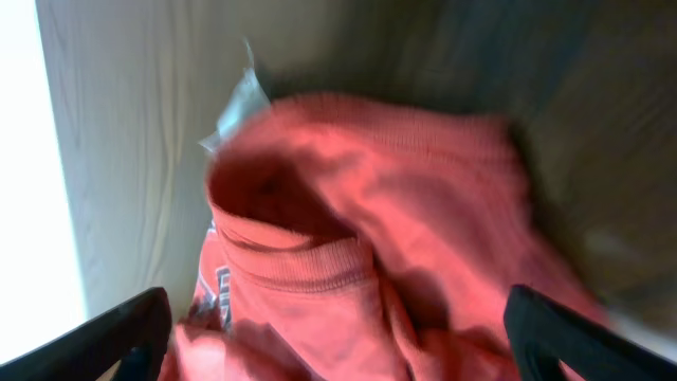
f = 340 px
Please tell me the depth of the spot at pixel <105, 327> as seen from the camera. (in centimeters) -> 7.1
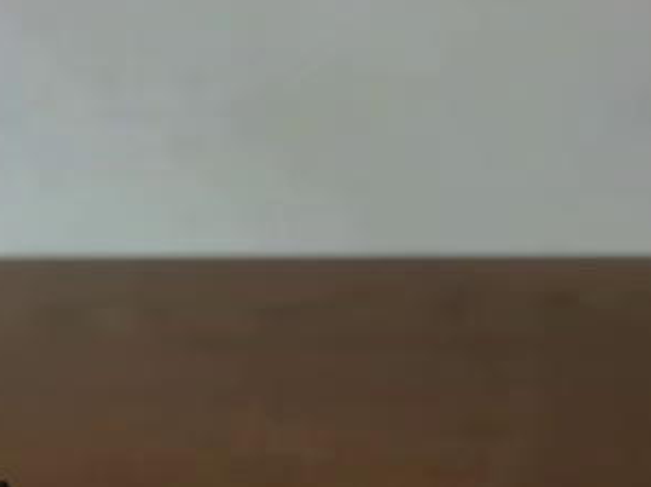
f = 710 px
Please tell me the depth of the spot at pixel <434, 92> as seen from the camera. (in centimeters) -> 59.3
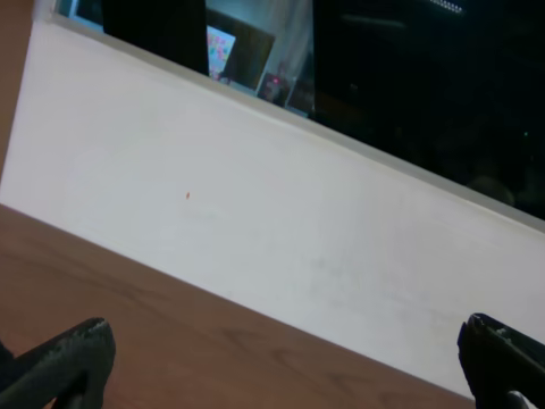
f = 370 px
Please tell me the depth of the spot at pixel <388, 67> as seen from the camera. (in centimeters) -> 63.9
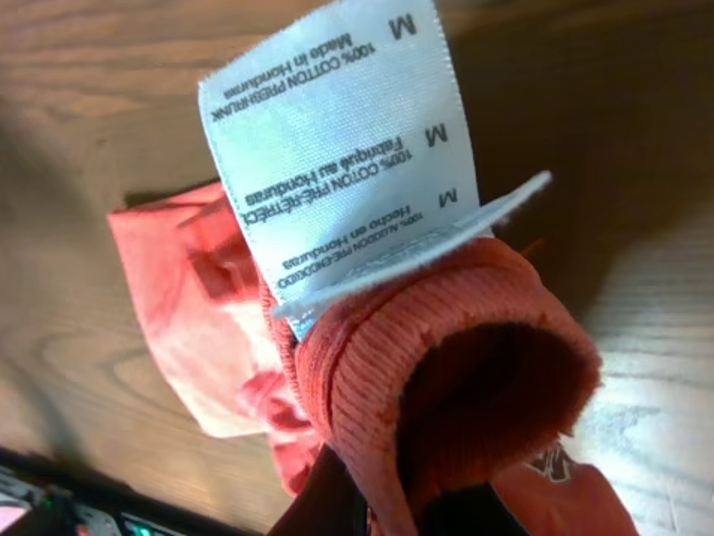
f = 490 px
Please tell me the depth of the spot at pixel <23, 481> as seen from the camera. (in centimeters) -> 62.7
